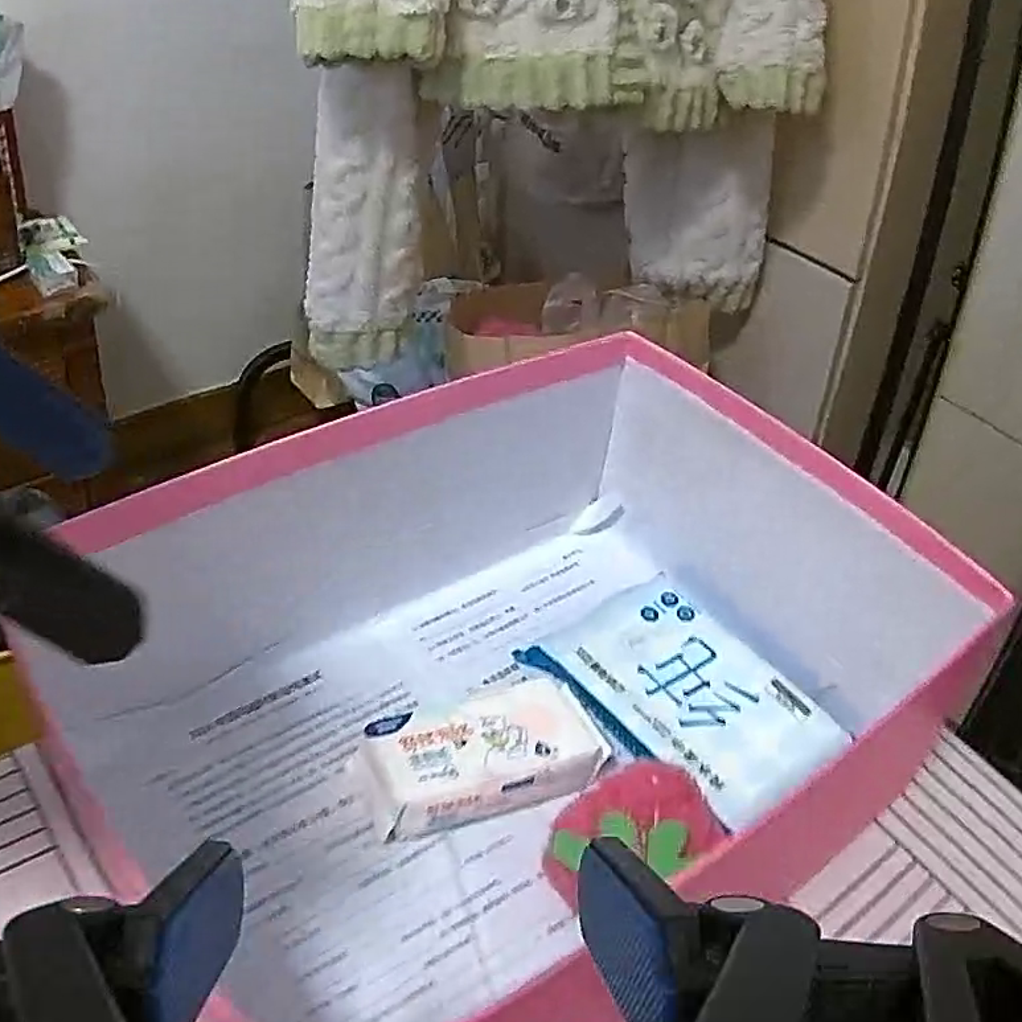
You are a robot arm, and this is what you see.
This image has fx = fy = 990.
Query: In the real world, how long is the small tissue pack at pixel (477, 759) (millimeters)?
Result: Approximately 87 millimeters.
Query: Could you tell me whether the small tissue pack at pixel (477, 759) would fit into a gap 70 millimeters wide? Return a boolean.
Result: True
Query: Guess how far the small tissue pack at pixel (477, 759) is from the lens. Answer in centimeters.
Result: Approximately 35.4 centimeters.
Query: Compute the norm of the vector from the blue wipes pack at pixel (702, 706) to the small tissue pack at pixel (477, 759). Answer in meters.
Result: Approximately 0.100 meters.
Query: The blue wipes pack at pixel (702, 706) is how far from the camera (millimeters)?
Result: Approximately 386 millimeters.
